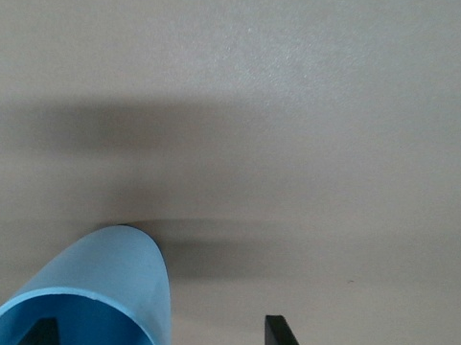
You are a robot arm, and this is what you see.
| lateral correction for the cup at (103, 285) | left |
